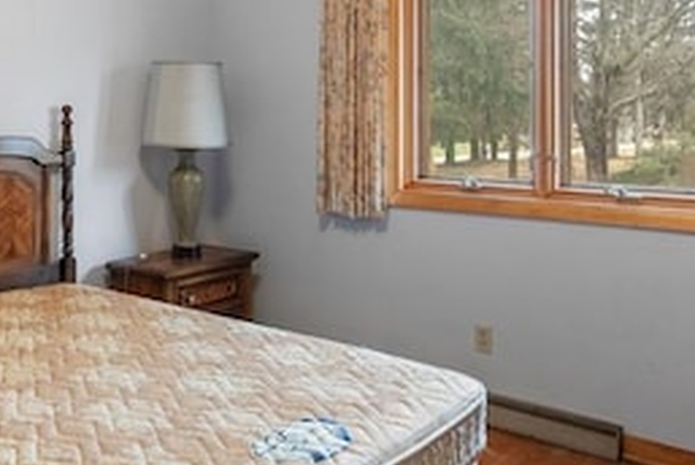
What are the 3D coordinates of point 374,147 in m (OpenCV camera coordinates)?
(0.10, -0.39, 3.55)

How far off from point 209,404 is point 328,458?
0.40 meters

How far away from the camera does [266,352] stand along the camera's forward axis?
2397mm

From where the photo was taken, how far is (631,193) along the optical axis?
10.7 feet

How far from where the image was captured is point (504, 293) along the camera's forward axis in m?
3.44

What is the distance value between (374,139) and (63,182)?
139 cm

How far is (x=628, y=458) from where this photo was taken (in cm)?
328

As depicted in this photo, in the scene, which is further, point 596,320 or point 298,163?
point 298,163

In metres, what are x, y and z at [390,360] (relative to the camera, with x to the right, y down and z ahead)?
(0.10, 0.35, 2.36)

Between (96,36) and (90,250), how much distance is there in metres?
1.00

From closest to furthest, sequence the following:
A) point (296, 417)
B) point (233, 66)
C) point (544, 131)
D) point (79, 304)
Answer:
point (296, 417)
point (79, 304)
point (544, 131)
point (233, 66)

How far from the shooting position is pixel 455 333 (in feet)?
11.7

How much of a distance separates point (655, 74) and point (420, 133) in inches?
38.4

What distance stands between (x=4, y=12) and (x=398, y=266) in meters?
2.05

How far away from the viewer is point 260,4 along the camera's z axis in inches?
153

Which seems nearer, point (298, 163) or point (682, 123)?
point (682, 123)

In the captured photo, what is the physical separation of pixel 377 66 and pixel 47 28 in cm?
147

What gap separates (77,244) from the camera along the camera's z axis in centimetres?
342

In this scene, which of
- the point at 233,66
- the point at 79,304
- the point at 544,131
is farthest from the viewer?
the point at 233,66

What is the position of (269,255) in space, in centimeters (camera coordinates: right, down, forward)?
(-42, 11, 402)

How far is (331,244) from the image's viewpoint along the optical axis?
382cm

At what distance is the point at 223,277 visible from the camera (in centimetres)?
370

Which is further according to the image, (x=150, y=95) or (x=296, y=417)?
(x=150, y=95)
